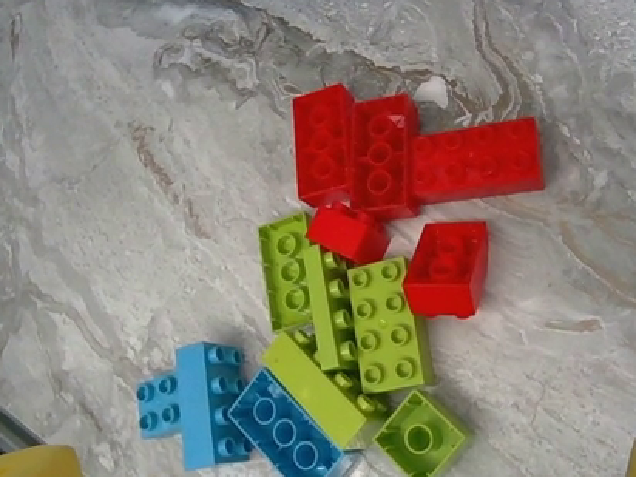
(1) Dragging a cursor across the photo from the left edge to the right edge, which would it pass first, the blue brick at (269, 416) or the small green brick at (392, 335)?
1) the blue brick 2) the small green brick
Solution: 1)
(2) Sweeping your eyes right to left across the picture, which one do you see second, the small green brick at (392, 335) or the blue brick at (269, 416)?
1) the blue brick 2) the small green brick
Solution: 1)
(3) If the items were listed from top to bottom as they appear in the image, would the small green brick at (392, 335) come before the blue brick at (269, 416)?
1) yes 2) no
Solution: 1)
